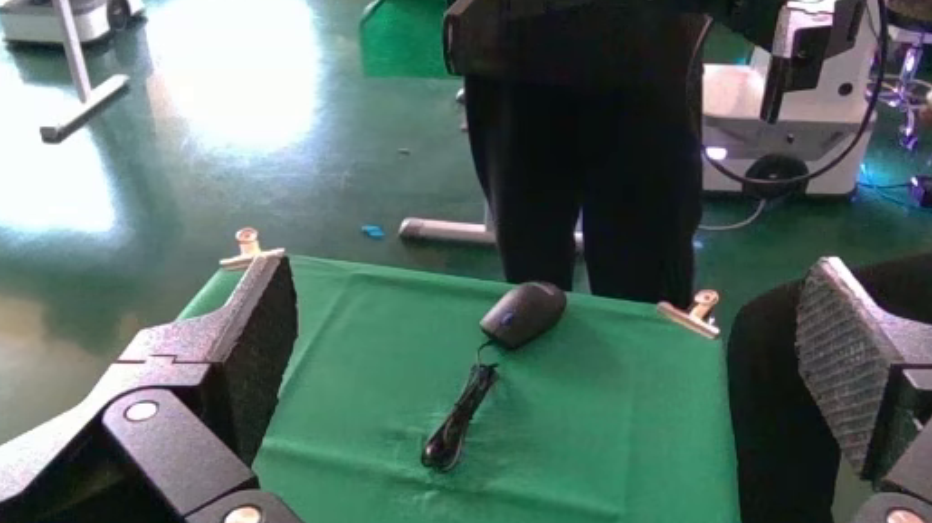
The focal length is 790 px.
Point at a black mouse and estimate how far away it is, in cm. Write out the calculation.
Pixel: (522, 317)
Endpoints: (491, 338), (557, 289)
Apparent span = sqrt((557 - 491)^2 + (338 - 289)^2) = 82 px
Real span: about 8.7 cm
Distance from the camera = focal length * real span / apparent span = 790 * 8.7 / 82 = 83.8 cm
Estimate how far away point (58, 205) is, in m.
2.425
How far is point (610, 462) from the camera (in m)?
0.690
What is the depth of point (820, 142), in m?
2.575
